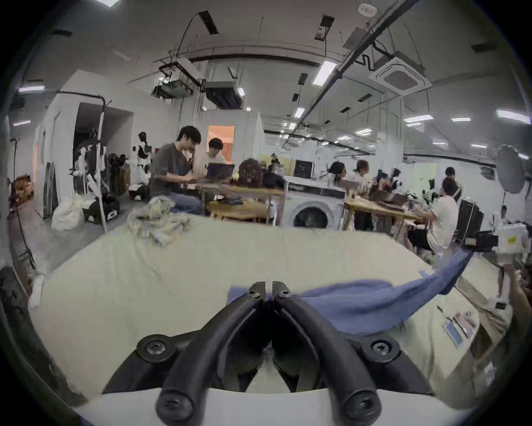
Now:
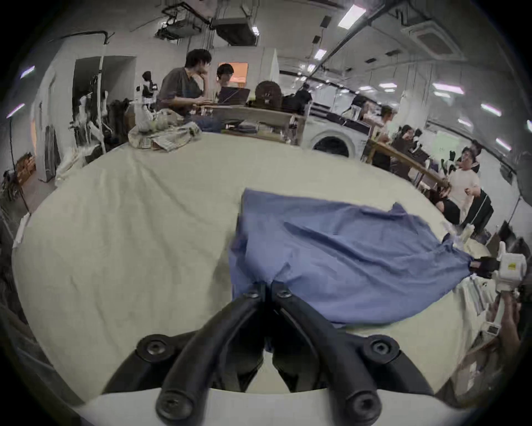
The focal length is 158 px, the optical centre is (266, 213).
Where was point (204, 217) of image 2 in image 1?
[200, 320]
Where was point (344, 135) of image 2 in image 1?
[322, 203]
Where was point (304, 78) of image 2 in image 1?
[287, 136]
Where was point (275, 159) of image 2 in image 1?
[255, 253]
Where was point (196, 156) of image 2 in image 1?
[188, 254]
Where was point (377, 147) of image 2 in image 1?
[355, 208]
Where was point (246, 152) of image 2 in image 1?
[230, 247]
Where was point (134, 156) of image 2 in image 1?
[134, 246]
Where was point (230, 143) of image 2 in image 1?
[216, 234]
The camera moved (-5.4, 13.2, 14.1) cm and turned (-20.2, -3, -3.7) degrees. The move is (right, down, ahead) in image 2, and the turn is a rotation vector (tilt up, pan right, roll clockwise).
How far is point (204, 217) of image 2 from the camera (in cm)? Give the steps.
In image 1: (200, 320)
Lens distortion: too large to triangulate
Depth by eye ≈ 27.4 cm
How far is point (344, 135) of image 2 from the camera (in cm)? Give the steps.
In image 1: (322, 203)
Lens distortion: too large to triangulate
Depth by eye ≈ 113.3 cm
